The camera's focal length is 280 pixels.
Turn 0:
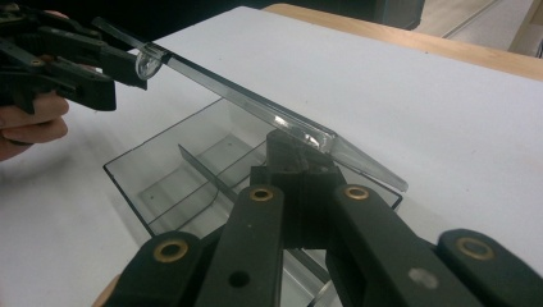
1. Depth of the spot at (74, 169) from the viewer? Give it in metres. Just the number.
0.283
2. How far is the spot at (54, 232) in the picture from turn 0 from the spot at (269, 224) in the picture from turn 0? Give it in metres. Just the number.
0.252
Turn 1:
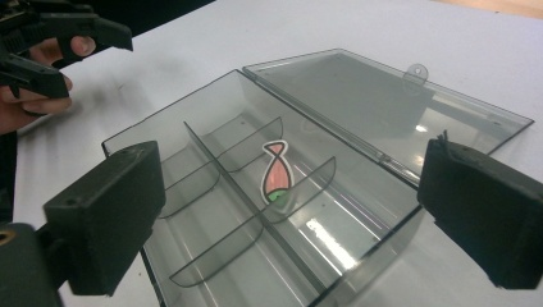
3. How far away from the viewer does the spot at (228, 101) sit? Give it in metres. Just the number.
0.252
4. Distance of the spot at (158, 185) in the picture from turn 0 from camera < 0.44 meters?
Yes.
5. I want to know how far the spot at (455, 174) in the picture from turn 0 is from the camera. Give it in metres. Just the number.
0.228
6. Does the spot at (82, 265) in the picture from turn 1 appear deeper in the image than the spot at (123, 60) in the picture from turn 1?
No.
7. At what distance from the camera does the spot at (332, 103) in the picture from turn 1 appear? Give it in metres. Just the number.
0.252
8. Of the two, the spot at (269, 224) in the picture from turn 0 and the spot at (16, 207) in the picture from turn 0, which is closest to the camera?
spot at (269, 224) in the picture from turn 0
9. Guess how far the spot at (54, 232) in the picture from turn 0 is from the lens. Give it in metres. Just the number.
0.231
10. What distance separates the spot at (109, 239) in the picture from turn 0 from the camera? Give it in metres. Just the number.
0.220
